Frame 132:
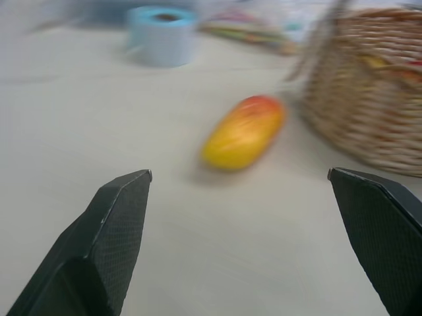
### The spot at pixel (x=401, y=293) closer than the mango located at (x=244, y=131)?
yes

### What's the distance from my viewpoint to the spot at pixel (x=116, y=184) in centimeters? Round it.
Estimated at 8 cm.

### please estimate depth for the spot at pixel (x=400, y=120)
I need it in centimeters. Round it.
That's 23 cm.

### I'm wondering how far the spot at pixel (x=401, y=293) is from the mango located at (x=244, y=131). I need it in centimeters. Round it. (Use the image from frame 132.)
approx 19 cm

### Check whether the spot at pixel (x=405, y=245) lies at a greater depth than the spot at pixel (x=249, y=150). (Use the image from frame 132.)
no

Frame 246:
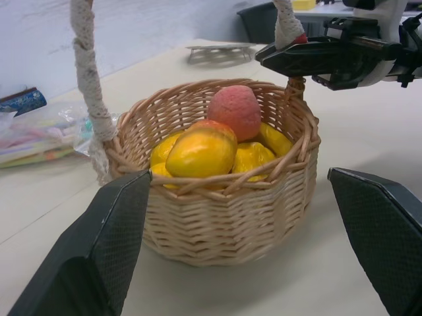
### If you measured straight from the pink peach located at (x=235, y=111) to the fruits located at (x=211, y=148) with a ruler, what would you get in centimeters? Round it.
About 6 cm, straight-line.

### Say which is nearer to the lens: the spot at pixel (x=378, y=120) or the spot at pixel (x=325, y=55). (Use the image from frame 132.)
Should be the spot at pixel (x=378, y=120).

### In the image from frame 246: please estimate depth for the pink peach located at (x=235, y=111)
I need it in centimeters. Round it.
Depth: 26 cm.

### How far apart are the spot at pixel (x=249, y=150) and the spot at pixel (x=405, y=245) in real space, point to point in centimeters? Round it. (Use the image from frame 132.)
Around 18 cm.

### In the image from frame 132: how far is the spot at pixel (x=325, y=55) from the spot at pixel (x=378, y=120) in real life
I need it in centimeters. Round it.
Looks like 10 cm.

